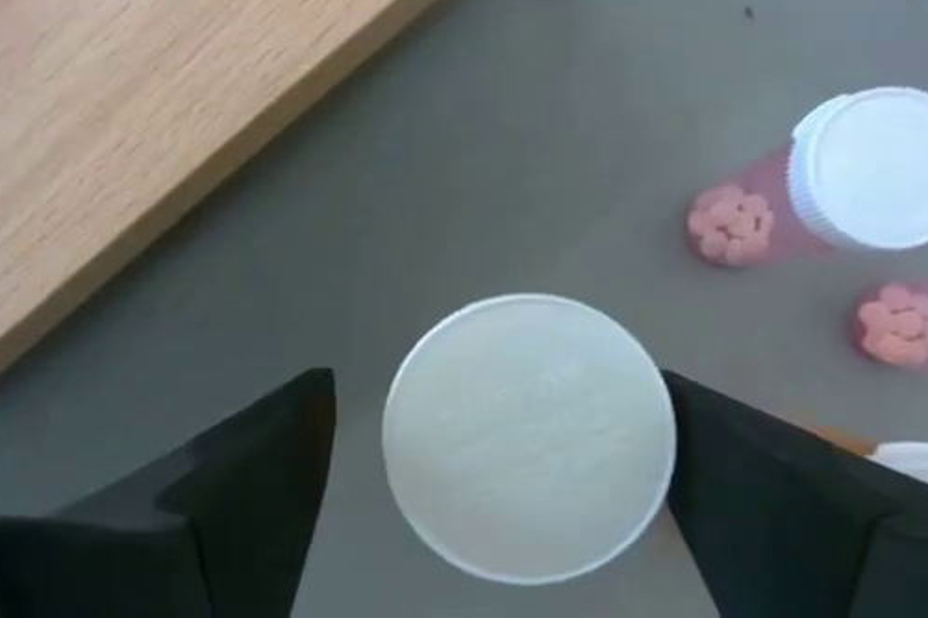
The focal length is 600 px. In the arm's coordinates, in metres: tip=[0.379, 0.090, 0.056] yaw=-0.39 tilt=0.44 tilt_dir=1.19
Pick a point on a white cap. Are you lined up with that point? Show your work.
White cap: at (528, 437)
Spot straight below the gripper: (492, 394)
Offset right in the image ~ 0.004 m
Offset up in the image ~ -0.005 m
Image right, in the arm's axes = (cos(yaw), sin(yaw)) = (cos(-0.39), sin(-0.39)) = (0.925, -0.380)
Image up, in the arm's axes = (-sin(yaw), cos(yaw)) = (0.380, 0.925)
Move = offset right * image right + offset up * image up = 0.004 * (0.925, -0.380) + (-0.005) * (0.380, 0.925) = (0.002, -0.006) m
Target = tip + move = (0.379, 0.090) + (0.002, -0.006) = (0.381, 0.084) m
Distance to move = sqrt(0.002**2 + (-0.006)**2) = 0.006 m
Lined up (within 0.02 m)? 0.006 < 0.02, so yes
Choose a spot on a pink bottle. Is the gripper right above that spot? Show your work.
Pink bottle: at (880, 167)
Spot straight below the gripper: (492, 394)
Offset right in the image ~ 0.063 m
Offset up in the image ~ 0.038 m
Image right, in the arm's axes = (cos(yaw), sin(yaw)) = (cos(-0.39), sin(-0.39)) = (0.925, -0.380)
Image up, in the arm's axes = (-sin(yaw), cos(yaw)) = (0.380, 0.925)
Move = offset right * image right + offset up * image up = 0.063 * (0.925, -0.380) + 0.038 * (0.380, 0.925) = (0.073, 0.011) m
Target = tip + move = (0.379, 0.090) + (0.073, 0.011) = (0.452, 0.101) m
Distance to move = sqrt(0.073**2 + 0.011**2) = 0.074 m
Lined up (within 0.02 m)? 0.074 >= 0.02, so no
